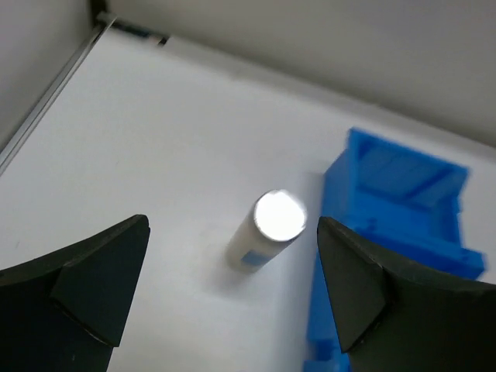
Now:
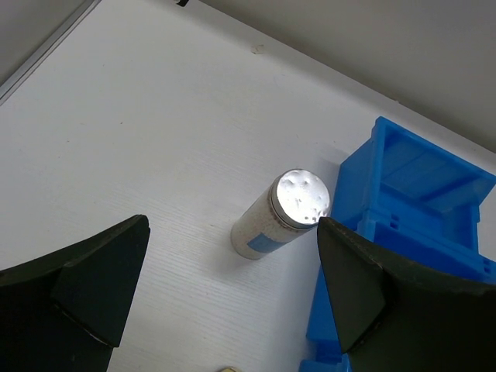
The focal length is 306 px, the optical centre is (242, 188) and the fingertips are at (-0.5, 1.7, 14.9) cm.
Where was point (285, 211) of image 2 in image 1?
[266, 229]
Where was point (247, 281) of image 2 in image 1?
[245, 294]
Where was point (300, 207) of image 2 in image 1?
[279, 224]
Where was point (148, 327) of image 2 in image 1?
[155, 341]
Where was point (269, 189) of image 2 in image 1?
[251, 211]
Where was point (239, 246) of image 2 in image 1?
[234, 262]
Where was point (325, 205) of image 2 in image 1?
[303, 220]
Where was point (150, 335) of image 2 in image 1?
[158, 349]
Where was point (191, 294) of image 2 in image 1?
[193, 309]
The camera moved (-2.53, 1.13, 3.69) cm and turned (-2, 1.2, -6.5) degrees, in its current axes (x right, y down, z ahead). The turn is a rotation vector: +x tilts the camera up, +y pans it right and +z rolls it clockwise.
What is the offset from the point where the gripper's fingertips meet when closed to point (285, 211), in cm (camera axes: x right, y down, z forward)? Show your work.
In image 1: (266, 229)
Lens distortion: small
Corrected for the turn = (266, 229) rotated by (2, -1.2, 6.5) degrees = (255, 220)
Shift in x = 255 - 285 = -30 px
Pixels from centre = 255 - 242 = 13 px
Depth = (focal length × move right - pixels from centre × move ahead) / shift = (306 × (-2.53) - 13 × 3.69) / (-30) = (-774.18 - 47.97) / (-30) = -822.15 / (-30) = 27.4 cm
Right of the camera = (x - centre x) × depth / focal length = (285 - 242) × 27.4 / 306 = 3.9 cm
Down from the camera = (y - centre y) × depth / focal length = (211 - 188) × 27.4 / 306 = 2.1 cm
Offset = (right, down, depth) - fingertips = (3.9, 2.1, 27.4) - (-0.5, 1.7, 14.9) = (4.4, 0.4, 12.5) cm
Between the fingers? no
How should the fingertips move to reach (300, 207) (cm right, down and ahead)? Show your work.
In image 1: (279, 224)
Lens distortion: small
Corrected for the turn = (279, 224) rotated by (2, -1.2, 6.5) degrees = (269, 217)
Shift in x = 269 - 300 = -31 px
Pixels from centre = 269 - 242 = 27 px
Depth = (focal length × move right - pixels from centre × move ahead) / shift = (306 × (-2.53) - 27 × 3.69) / (-31) = (-774.18 - 99.63) / (-31) = -873.81 / (-31) = 28.2 cm
Right of the camera = (x - centre x) × depth / focal length = (300 - 242) × 28.2 / 306 = 5.3 cm
Down from the camera = (y - centre y) × depth / focal length = (207 - 188) × 28.2 / 306 = 1.8 cm
Offset = (right, down, depth) - fingertips = (5.3, 1.8, 28.2) - (-0.5, 1.7, 14.9) = (5.8, 0.1, 13.3) cm
Between the fingers? no
